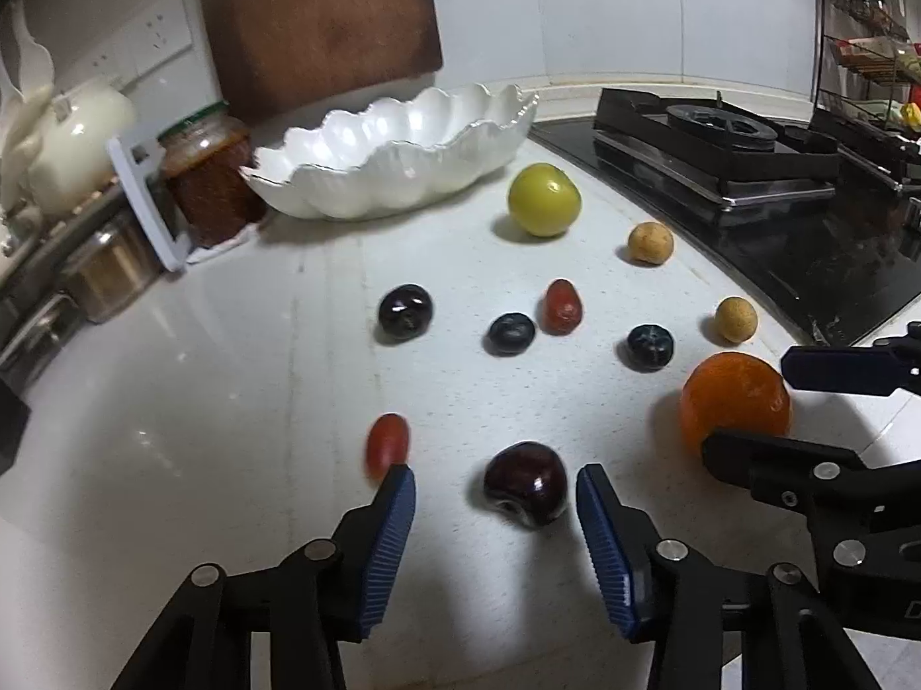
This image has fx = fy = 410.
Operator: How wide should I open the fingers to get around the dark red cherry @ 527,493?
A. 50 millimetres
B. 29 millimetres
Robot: B.
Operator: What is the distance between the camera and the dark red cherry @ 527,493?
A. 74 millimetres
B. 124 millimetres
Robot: B.
